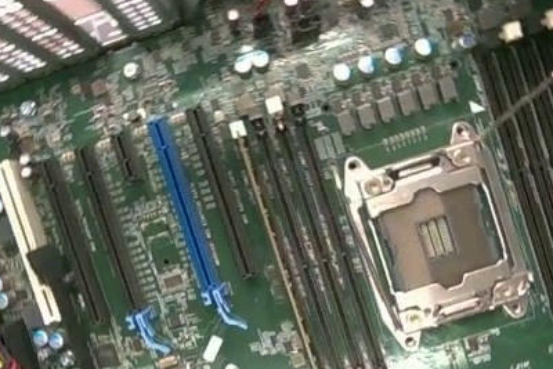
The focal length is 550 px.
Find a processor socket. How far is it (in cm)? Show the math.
Location: (436, 234)
Opposite edges: (412, 159), (462, 317)
Size in pixels = √((462 - 412)² + (317 - 159)²) = 166 px
Physical size ≈ 8.3 cm
Distance from the camera = focal length × physical size / size in pixels = 550 × 8.3 / 166 = 27.5 cm
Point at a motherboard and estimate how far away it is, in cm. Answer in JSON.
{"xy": [333, 187], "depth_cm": 27.9}
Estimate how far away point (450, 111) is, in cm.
27.3
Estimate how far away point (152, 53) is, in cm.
28.2
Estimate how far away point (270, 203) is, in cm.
28.1
